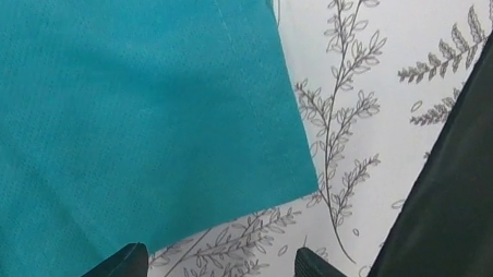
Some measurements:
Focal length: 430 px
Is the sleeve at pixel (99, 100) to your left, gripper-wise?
yes

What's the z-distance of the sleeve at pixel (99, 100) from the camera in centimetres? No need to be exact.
about 14 centimetres

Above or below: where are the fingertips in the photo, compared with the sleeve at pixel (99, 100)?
below

